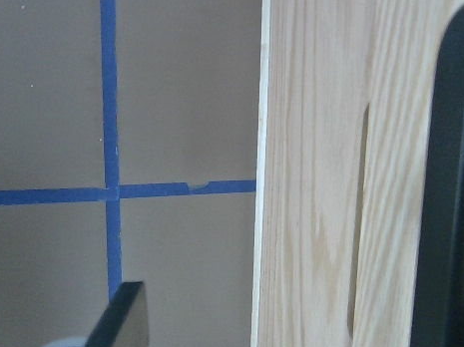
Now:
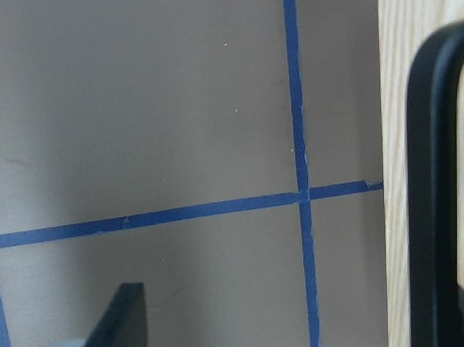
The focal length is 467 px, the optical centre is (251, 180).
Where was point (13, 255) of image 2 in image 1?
out of view
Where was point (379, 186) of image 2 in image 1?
[204, 191]
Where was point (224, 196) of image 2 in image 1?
[10, 184]
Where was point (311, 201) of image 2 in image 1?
[121, 200]
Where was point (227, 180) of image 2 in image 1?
[15, 166]
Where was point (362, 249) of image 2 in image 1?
[179, 259]
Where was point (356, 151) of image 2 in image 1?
[178, 149]
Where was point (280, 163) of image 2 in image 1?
[85, 152]
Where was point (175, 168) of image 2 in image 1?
out of view
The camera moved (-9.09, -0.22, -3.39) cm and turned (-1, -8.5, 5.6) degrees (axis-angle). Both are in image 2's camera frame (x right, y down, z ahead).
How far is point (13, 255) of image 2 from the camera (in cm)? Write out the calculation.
Match in image 1: out of view, so can't triangulate
Depth: about 33.9 cm
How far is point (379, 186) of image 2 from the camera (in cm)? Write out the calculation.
Match in image 1: (204, 191)
Lens distortion: small
Without the rotation = (204, 191) rotated by (1, 8.5, -5.6) degrees = (274, 184)
Parallax in x = 274 - 379 = -105 px
Pixels from centre = 274 - 251 = 23 px
Depth = (focal length * move right - pixels from centre * move ahead) / parallax = (467 * (-9.09) - 23 * (-3.39)) / (-105) = (-4245.03 - (-77.97)) / (-105) = -4167.06 / (-105) = 39.7 cm
